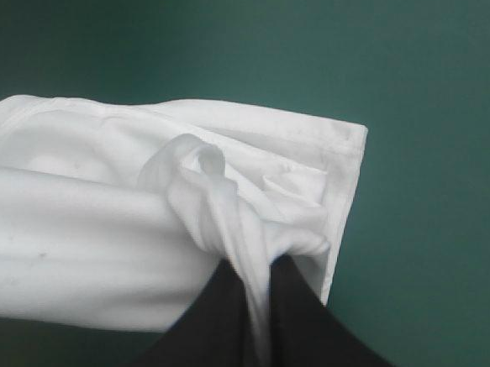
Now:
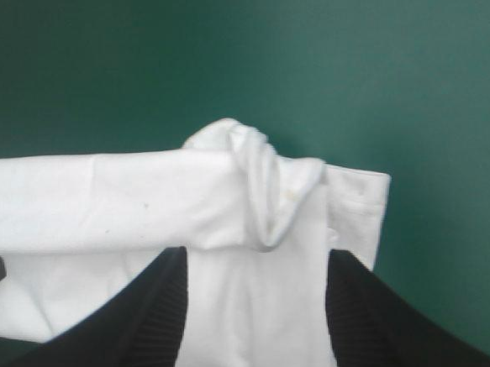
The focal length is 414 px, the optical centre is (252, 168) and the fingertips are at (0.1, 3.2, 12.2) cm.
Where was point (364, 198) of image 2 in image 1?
[348, 143]
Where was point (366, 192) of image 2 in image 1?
[350, 138]
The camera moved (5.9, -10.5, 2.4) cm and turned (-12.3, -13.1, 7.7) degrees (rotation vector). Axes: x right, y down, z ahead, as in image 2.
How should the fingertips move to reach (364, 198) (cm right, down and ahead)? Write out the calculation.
Same point in image 1: (348, 143)
Lens distortion: small
With the camera's turn undone = (348, 143) rotated by (12.3, 13.1, -7.7) degrees = (451, 23)
Disparity in y = 23 - 198 = -175 px
Pixels from centre = 23 - 168 = -145 px
Depth = (focal length · move down - pixels from centre · move ahead) / disparity = (414 · (-10.5) - (-145) · 2.4) / (-175) = (-4347 - (-348)) / (-175) = -3999 / (-175) = 22.9 cm
Right of the camera = (x - centre x) · depth / focal length = (364 - 252) · 22.9 / 414 = 6.2 cm
Down from the camera = (y - centre y) · depth / focal length = (198 - 168) · 22.9 / 414 = 1.7 cm
Offset = (right, down, depth) - fingertips = (6.2, 1.7, 22.9) - (0.1, 3.2, 12.2) = (6.1, -1.5, 10.7) cm
Would the fingertips close on that exact spot? no
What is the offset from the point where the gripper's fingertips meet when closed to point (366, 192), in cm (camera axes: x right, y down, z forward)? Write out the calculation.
Same point in image 1: (350, 138)
Lens distortion: small
With the camera's turn undone = (350, 138) rotated by (12.3, 13.1, -7.7) degrees = (453, 17)
Disparity in y = 17 - 192 = -175 px
Pixels from centre = 17 - 168 = -151 px
Depth = (focal length · move down - pixels from centre · move ahead) / disparity = (414 · (-10.5) - (-151) · 2.4) / (-175) = (-4347 - (-362.4)) / (-175) = -3984.6 / (-175) = 22.8 cm
Right of the camera = (x - centre x) · depth / focal length = (366 - 252) · 22.8 / 414 = 6.3 cm
Down from the camera = (y - centre y) · depth / focal length = (192 - 168) · 22.8 / 414 = 1.3 cm
Offset = (right, down, depth) - fingertips = (6.3, 1.3, 22.8) - (0.1, 3.2, 12.2) = (6.2, -1.9, 10.6) cm
Would the fingertips close on that exact spot? no
